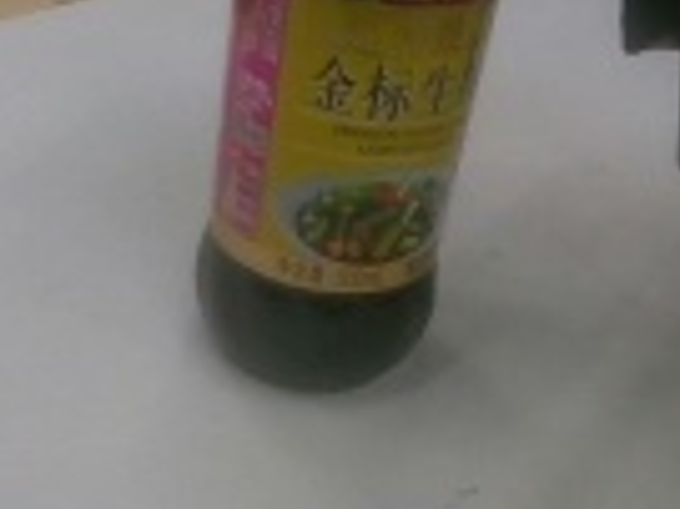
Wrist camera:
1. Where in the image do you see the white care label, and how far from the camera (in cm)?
White care label not visible.
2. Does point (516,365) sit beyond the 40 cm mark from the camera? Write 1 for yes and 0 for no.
0
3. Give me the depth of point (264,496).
26.2 cm.
